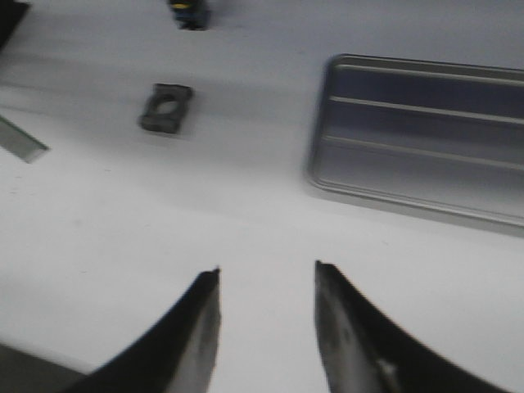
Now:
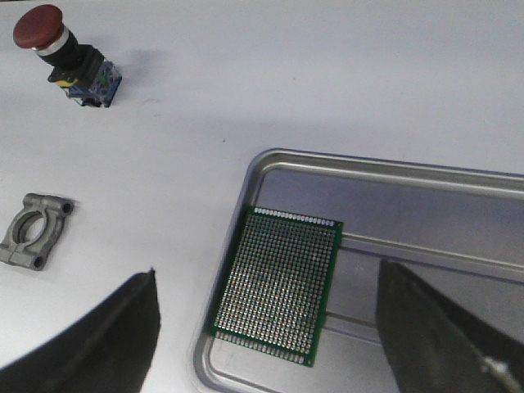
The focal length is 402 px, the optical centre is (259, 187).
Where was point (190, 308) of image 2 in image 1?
[293, 150]
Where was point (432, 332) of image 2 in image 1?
on the gripper
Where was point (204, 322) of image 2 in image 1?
[307, 153]
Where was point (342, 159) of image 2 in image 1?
[389, 60]
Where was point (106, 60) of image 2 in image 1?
out of view
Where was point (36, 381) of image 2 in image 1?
on the gripper
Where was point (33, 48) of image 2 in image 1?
out of view
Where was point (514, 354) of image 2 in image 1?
on the gripper
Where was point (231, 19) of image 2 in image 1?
out of view
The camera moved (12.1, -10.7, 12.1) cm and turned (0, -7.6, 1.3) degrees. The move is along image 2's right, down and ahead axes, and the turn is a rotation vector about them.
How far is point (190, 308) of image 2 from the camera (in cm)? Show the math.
Match in image 1: (293, 150)
Lens distortion: small
Corrected for the turn = (293, 150) rotated by (0, 7.6, -1.3) degrees = (347, 148)
Disparity in y = 148 - 308 = -160 px
Pixels from centre = 148 - 187 = -39 px
Depth = (focal length * move down - pixels from centre * move ahead) / disparity = (402 * (-10.7) - (-39) * 12.1) / (-160) = (-4301.4 - (-471.9)) / (-160) = -3829.5 / (-160) = 23.9 cm
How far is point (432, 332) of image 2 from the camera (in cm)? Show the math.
Match in image 1: it moves with the camera, so can't triangulate
Estimated depth ~ 8.3 cm
